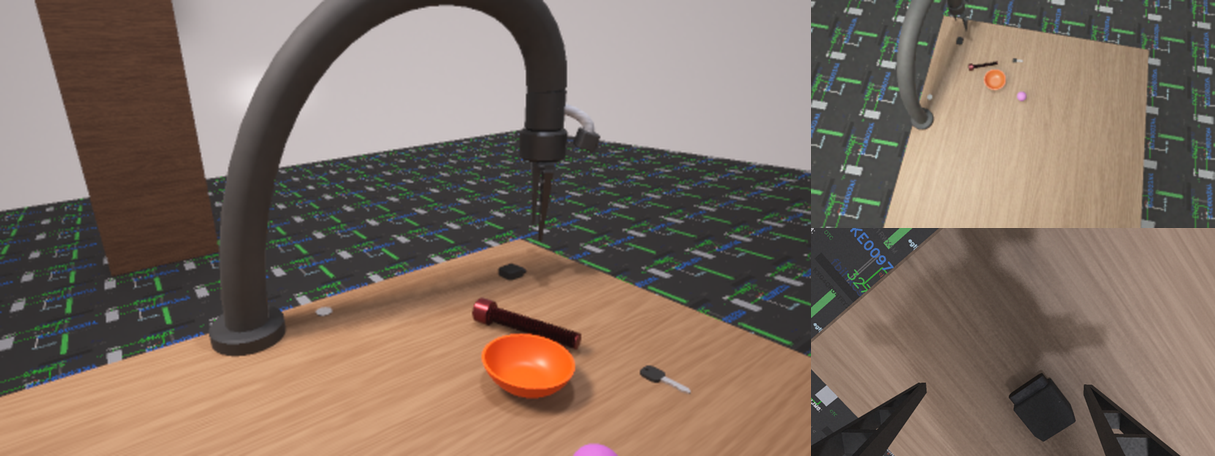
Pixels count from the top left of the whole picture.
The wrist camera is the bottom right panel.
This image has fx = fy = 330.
What's the spatial distance between the plug @ (1042, 407) and the surface at (1090, 343) in cm?
Answer:
4.7 cm
Camera-to-plug @ (1042, 407) range in cm?
Answer:
19.0 cm
At what distance from the camera does the surface at (990, 229) appear in cm?
Answer:
17.9 cm
How much distance separates the camera from the surface at (845, 354) in cm?
Answer:
20.2 cm
